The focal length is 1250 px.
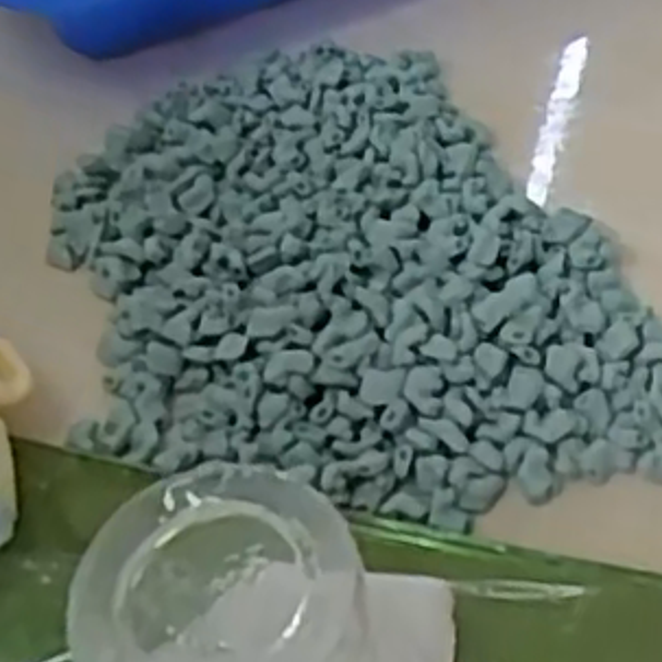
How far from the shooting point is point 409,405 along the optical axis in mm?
184

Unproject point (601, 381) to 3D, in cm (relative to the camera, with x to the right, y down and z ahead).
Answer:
(4.0, 0.8, 18.4)

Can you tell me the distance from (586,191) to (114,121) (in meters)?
0.091

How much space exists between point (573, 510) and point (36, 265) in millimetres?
103

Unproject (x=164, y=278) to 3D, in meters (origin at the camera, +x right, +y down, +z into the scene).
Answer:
(-0.026, -0.009, 0.208)

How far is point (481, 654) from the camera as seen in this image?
159 millimetres

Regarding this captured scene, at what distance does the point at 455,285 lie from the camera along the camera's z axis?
0.195m

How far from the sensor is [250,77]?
243 millimetres

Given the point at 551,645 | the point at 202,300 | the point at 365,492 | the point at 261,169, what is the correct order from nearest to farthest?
the point at 551,645, the point at 365,492, the point at 202,300, the point at 261,169

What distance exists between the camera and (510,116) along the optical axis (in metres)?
0.233

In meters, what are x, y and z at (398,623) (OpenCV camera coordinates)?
(0.009, 0.036, 0.161)

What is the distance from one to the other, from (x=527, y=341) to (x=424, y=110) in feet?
0.201

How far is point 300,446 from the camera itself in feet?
0.604

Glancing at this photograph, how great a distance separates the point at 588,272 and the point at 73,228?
0.291ft

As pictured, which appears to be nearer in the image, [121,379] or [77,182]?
[121,379]

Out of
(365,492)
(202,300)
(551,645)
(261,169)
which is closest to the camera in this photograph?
(551,645)

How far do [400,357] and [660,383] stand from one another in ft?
0.128

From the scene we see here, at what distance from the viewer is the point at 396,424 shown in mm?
183

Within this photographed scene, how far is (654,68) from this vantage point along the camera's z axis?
0.241 metres

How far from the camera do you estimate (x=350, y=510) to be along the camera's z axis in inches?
7.04

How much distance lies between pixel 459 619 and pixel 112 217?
0.097 metres

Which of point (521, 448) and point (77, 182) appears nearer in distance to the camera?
point (521, 448)

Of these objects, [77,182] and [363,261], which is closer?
[363,261]
